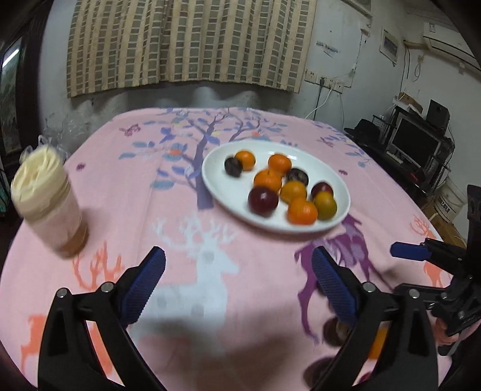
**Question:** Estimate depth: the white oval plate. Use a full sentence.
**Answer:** The camera sees the white oval plate at a depth of 28.6 cm.

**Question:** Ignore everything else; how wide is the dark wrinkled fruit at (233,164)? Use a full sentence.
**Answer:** The real-world width of the dark wrinkled fruit at (233,164) is close to 3.2 cm.

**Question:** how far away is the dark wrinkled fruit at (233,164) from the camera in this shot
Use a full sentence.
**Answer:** The distance from the camera to the dark wrinkled fruit at (233,164) is 30.4 cm.

